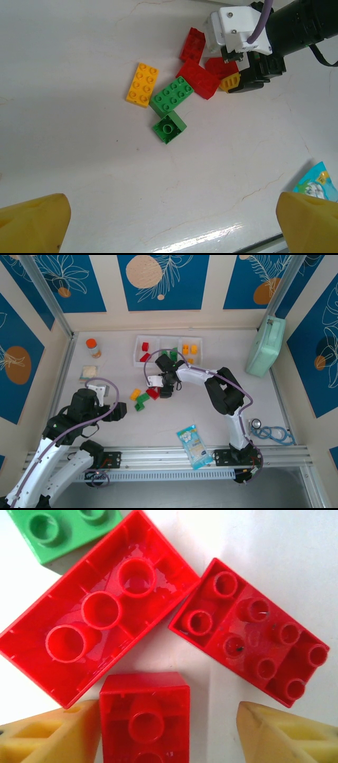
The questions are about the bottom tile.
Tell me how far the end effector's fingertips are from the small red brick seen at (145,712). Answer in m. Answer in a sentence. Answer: The distance from the fingertips to the small red brick seen at (145,712) is 0.027 meters.
